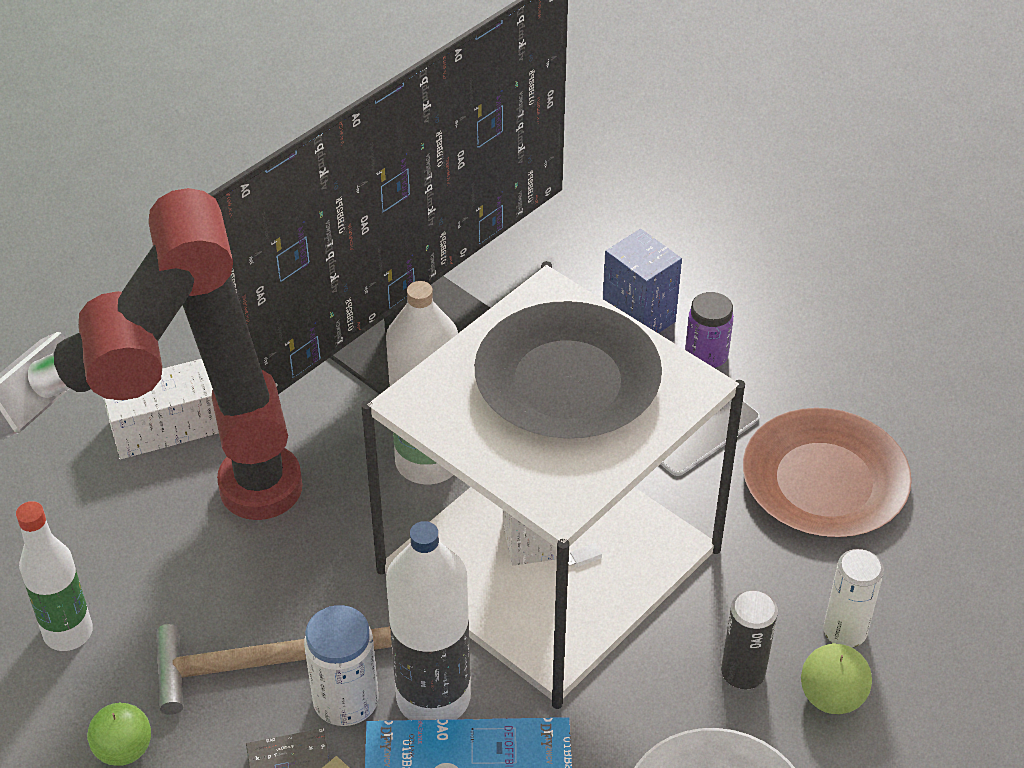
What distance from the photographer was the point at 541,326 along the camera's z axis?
6.674 ft

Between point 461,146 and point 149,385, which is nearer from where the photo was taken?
point 149,385

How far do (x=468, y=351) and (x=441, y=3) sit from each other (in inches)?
45.66

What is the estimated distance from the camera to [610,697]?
207.2cm

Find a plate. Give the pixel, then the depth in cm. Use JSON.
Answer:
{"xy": [568, 369], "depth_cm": 200.0}

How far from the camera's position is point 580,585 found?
2.163 meters

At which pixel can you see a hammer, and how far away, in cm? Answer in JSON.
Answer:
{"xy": [223, 661], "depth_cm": 207.8}

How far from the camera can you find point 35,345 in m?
2.023

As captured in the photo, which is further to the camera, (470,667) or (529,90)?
(529,90)

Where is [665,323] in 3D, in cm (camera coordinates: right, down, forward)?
(21.6, -8.5, 247.3)

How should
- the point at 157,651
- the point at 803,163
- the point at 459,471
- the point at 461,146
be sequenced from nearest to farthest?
the point at 459,471, the point at 157,651, the point at 461,146, the point at 803,163

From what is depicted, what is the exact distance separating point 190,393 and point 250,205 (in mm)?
355

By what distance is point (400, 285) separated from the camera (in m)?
2.366

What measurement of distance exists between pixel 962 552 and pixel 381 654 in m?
0.740

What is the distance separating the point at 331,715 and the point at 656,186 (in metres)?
1.043

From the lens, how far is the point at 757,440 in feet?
7.600

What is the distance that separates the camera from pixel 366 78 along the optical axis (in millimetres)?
2866

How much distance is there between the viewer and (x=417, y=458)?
225.3cm

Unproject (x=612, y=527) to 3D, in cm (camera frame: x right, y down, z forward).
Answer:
(12.7, 18.1, 222.3)
